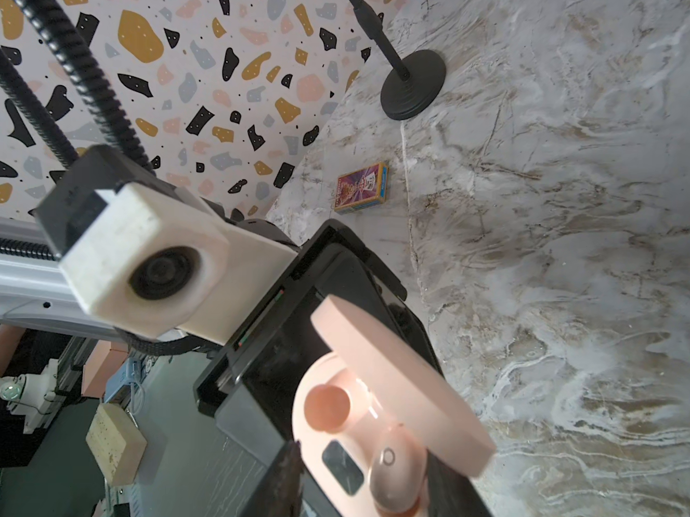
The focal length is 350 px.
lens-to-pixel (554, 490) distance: 291 mm
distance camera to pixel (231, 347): 159 mm
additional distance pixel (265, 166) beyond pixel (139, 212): 667 mm
